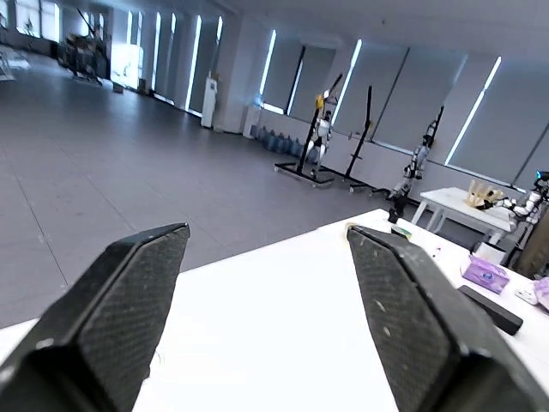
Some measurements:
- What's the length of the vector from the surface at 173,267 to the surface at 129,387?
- ~3.6 centimeters
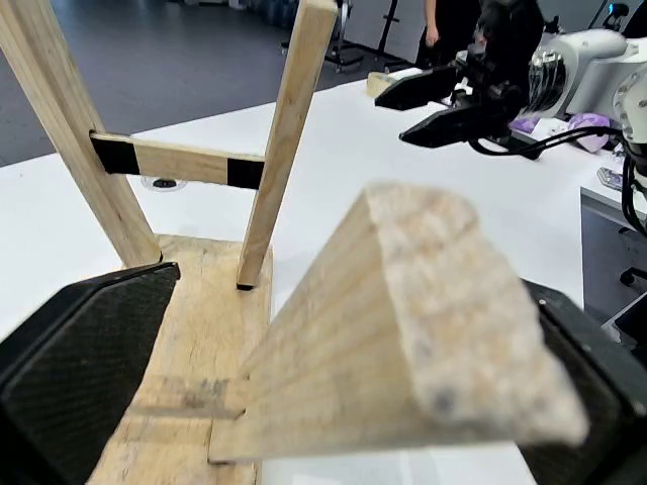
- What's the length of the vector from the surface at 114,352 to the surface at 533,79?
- ~36.2 centimeters
